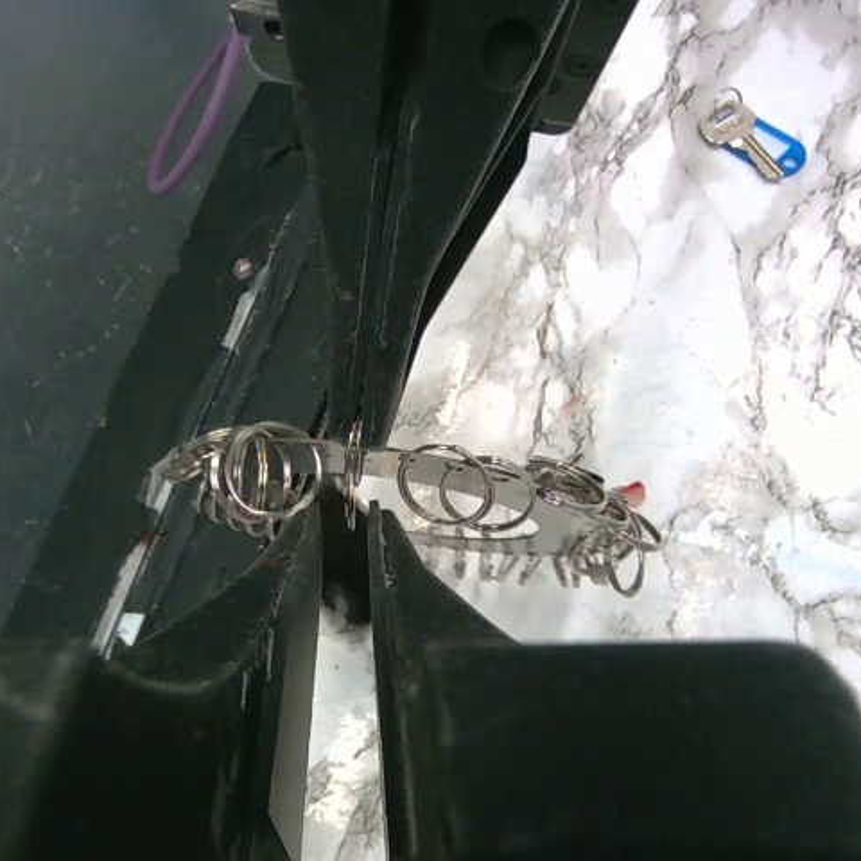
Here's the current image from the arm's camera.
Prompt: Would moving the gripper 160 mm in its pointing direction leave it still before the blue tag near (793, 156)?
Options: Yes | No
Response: Yes

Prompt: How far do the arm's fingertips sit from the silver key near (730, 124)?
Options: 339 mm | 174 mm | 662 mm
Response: 339 mm

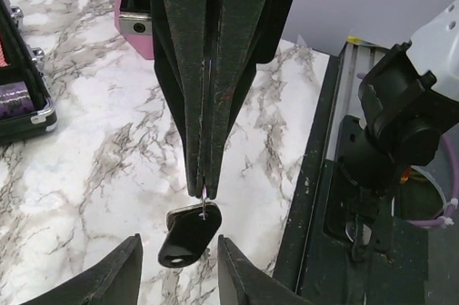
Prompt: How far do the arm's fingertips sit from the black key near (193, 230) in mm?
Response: 17 mm.

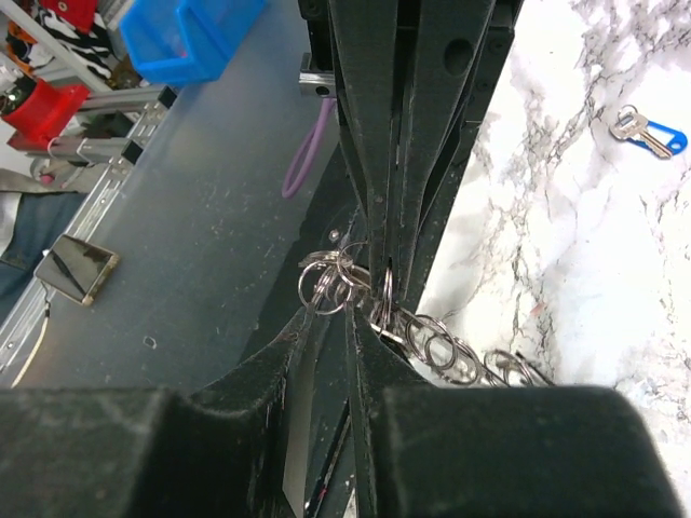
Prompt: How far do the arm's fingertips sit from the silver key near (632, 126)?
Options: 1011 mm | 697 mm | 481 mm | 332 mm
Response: 332 mm

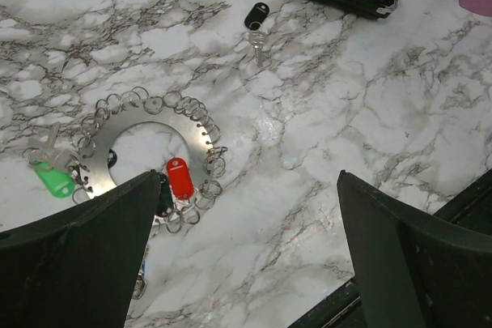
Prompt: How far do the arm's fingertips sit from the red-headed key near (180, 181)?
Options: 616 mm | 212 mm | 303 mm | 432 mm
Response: 212 mm

